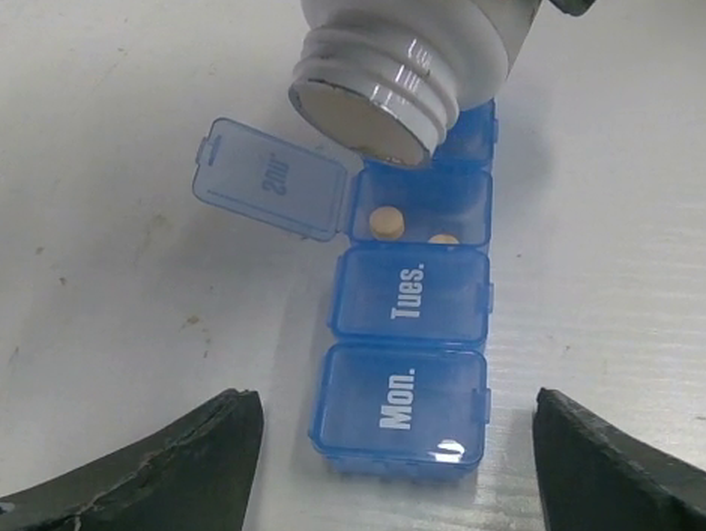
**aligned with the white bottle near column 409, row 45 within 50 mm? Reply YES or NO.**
NO

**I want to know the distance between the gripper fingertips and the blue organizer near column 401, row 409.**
Approximately 17 mm

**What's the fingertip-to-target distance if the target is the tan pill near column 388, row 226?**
Approximately 55 mm

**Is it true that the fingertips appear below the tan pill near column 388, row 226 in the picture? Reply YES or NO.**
YES

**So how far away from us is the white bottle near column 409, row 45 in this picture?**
Approximately 117 mm

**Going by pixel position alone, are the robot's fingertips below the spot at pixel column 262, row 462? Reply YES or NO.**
NO

